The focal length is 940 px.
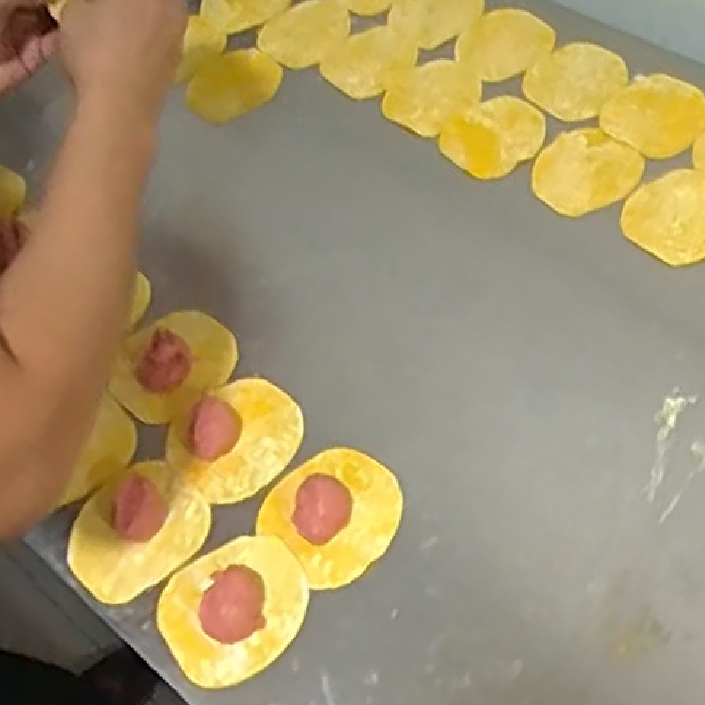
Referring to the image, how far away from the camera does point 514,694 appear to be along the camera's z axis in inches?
19.81

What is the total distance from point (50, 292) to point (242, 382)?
0.189 meters

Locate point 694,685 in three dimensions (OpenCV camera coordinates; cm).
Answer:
(18.1, 17.6, 48.9)

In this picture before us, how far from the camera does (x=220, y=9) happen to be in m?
0.842

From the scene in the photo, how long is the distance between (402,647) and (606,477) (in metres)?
0.156

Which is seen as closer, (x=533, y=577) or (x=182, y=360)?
(x=533, y=577)

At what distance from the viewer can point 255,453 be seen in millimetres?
606

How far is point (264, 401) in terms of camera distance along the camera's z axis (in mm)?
628

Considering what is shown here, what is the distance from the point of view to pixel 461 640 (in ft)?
1.711

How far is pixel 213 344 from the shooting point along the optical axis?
2.152 feet

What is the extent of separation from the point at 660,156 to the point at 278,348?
12.44 inches

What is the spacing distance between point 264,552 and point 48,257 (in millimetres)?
213

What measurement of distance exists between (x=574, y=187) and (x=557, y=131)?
0.059 m

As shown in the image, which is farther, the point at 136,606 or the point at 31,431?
the point at 136,606

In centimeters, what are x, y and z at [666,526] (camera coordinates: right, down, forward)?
(18.2, 10.1, 53.5)

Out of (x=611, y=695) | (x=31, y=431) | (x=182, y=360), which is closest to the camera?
(x=31, y=431)

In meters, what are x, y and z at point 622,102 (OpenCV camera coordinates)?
(0.212, -0.196, 0.721)

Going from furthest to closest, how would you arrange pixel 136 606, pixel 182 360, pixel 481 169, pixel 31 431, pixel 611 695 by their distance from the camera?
1. pixel 481 169
2. pixel 182 360
3. pixel 136 606
4. pixel 611 695
5. pixel 31 431

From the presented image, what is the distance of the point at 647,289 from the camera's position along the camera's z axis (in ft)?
2.060

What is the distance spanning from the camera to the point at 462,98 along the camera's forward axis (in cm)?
74.8

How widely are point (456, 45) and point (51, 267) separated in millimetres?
442

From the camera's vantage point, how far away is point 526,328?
629mm

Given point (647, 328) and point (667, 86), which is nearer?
point (647, 328)
